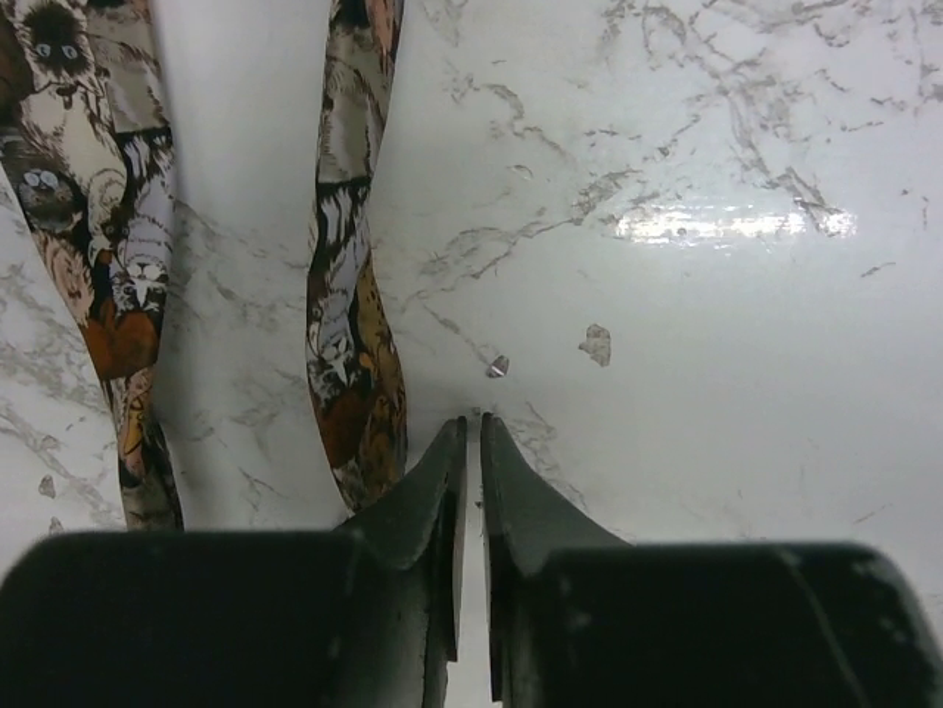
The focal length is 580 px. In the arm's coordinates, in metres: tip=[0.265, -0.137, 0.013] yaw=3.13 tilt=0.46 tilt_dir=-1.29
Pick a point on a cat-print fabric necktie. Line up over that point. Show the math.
Cat-print fabric necktie: at (86, 143)
Going straight down, the gripper lands at: (475, 420)
Gap right in the picture ~ -0.080 m
Gap up in the picture ~ 0.071 m
Picture right, in the arm's axes = (cos(yaw), sin(yaw)) = (cos(3.13), sin(3.13)) = (-1.000, 0.012)
Picture up, in the arm's axes = (-sin(yaw), cos(yaw)) = (-0.012, -1.000)
Move = gap right * picture right + gap up * picture up = -0.080 * (-1.000, 0.012) + 0.071 * (-0.012, -1.000) = (0.079, -0.072) m
Goal = tip + move = (0.265, -0.137) + (0.079, -0.072) = (0.344, -0.209) m
Length of the move = sqrt(0.079**2 + (-0.072)**2) = 0.107 m
Lined up before the move (within 0.02 m)? 0.107 >= 0.02, so no
